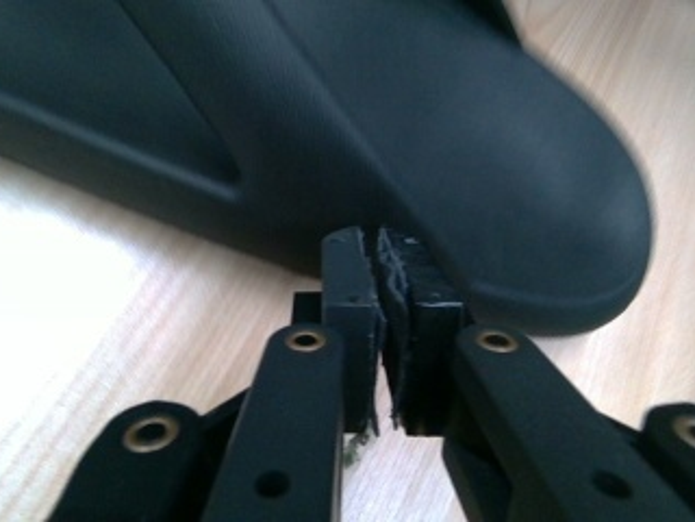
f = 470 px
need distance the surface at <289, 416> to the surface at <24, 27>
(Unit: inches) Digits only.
4.8

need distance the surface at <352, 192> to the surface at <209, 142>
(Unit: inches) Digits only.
1.4

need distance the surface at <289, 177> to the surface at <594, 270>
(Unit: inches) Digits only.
4.3

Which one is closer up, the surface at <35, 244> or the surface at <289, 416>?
surface at <289, 416>

